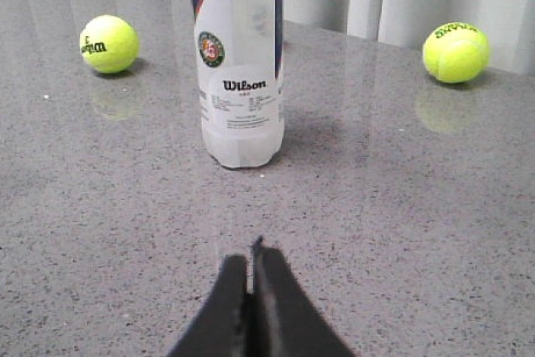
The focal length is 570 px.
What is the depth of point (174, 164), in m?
0.520
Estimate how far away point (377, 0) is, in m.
0.744
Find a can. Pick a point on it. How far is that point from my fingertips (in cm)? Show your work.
Where the fingertips would meet: pixel (258, 294), depth ≈ 11.7 cm
Can: pixel (239, 36), depth ≈ 43.9 cm
Forward = object depth - fingertip depth = 43.9 - 11.7 = 32.2 cm
Right of the fingertips ≈ -0.6 cm
Down from the fingertips ≈ -11.0 cm
Straight-line distance = √(forward² + right² + down²) = √(32.2² + (-0.6)² + (-11.0)²) = 34.0 cm
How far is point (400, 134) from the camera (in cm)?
55.5
